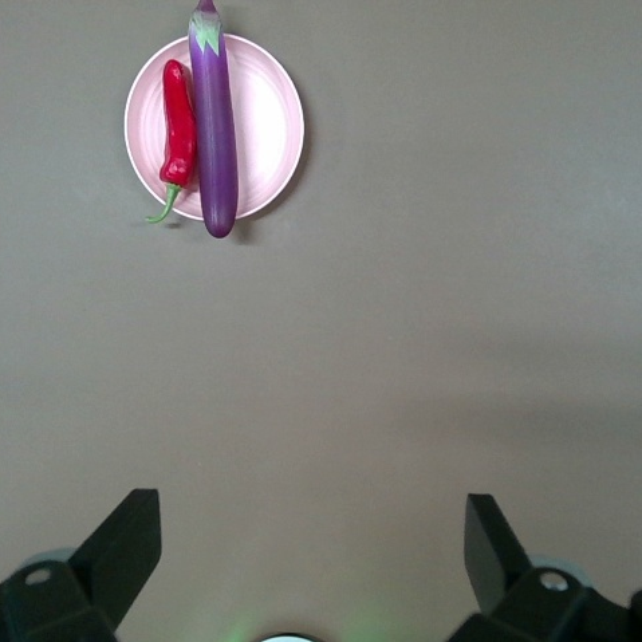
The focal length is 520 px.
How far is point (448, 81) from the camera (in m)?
0.57
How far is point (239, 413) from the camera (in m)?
0.63
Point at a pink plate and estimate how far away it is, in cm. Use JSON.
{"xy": [266, 101], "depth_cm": 57.3}
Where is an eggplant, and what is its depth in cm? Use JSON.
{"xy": [212, 87], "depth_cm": 52.4}
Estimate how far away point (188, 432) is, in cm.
63.8
